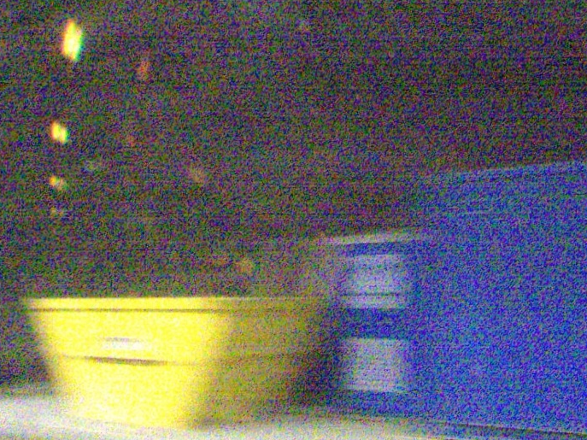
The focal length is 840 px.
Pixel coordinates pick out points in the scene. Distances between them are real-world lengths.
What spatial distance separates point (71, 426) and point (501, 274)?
5.70m

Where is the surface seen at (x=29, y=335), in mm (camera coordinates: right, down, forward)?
(-5299, 2310, 18375)

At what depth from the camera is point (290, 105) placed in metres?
12.6

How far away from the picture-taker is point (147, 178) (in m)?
15.5

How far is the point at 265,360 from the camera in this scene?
418 inches

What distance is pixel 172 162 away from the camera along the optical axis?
1483cm

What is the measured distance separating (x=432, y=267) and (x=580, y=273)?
1.62m

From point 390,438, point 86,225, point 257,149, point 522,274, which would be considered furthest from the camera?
point 86,225

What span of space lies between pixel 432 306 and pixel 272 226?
5798mm

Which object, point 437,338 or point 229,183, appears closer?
point 437,338

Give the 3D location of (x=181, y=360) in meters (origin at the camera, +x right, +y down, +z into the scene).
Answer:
(-1.27, 1.59, 10.08)

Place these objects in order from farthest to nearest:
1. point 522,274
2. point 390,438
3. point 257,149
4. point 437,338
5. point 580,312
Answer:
1. point 257,149
2. point 390,438
3. point 437,338
4. point 522,274
5. point 580,312

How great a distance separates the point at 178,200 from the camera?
15.1m

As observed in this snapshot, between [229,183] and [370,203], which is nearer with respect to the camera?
[370,203]

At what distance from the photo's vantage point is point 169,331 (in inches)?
402

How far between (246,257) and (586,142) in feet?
20.8

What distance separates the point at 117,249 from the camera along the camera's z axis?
16.5 m

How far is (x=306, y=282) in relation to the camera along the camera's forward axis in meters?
13.5

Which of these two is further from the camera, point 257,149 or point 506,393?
point 257,149

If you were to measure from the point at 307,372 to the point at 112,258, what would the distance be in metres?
5.55

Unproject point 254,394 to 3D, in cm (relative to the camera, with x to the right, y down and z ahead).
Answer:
(-48, 213, 1078)

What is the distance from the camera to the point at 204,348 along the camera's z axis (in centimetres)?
985

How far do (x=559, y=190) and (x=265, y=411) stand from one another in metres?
5.29
